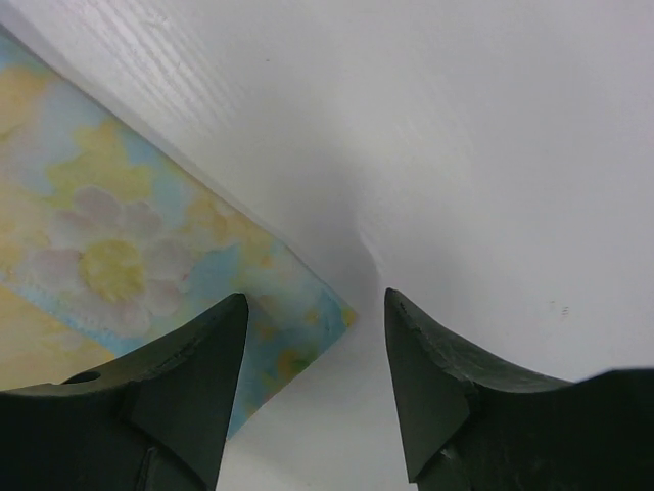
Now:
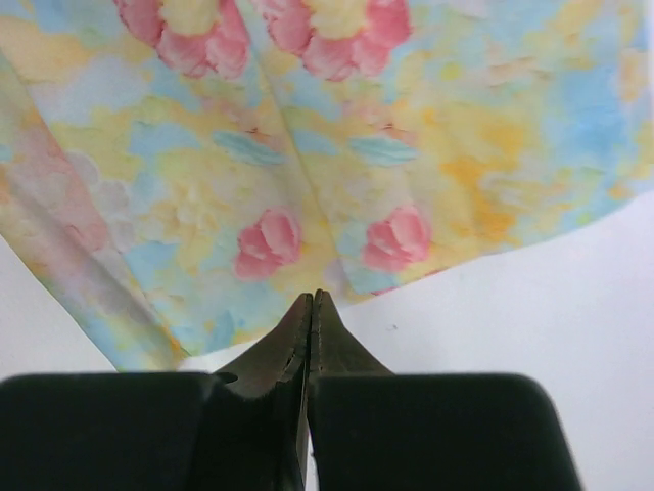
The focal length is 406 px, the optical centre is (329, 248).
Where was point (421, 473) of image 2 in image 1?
on the gripper
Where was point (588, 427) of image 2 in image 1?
out of view
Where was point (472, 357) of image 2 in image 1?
out of view
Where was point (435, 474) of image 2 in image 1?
on the gripper
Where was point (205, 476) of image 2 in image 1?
on the gripper
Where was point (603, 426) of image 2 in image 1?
out of view
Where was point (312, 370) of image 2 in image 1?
on the gripper
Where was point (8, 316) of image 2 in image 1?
out of view
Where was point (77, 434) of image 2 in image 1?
on the gripper
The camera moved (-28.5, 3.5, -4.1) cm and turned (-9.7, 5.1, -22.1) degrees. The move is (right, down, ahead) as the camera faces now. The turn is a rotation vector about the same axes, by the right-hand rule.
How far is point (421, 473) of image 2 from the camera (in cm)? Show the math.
Match in image 1: it moves with the camera, so can't triangulate
Estimated depth ~ 2.9 cm
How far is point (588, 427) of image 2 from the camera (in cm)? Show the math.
Match in image 1: out of view, so can't triangulate
Estimated depth ~ 27.5 cm
